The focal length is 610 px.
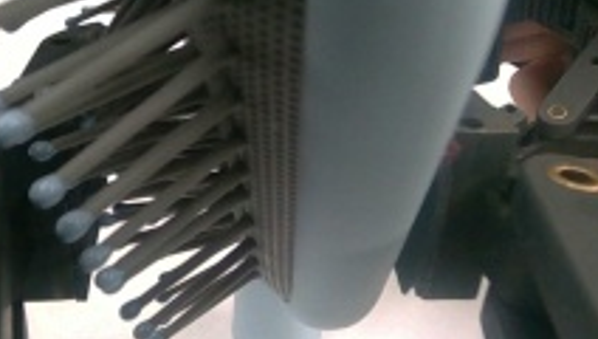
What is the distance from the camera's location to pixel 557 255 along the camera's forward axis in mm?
74

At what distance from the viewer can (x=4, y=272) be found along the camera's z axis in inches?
2.46

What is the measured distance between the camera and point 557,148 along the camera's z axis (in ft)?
0.615

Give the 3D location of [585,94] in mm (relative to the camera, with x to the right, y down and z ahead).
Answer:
(79, -22, 186)

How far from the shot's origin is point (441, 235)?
0.096 m

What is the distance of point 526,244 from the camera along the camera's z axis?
0.083 m

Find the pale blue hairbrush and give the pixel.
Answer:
[387, 35]

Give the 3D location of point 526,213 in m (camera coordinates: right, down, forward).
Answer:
(0.028, 0.005, 0.083)

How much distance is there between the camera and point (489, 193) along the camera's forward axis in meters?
0.094

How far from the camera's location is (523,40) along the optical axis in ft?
0.798

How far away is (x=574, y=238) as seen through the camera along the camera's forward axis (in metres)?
0.074
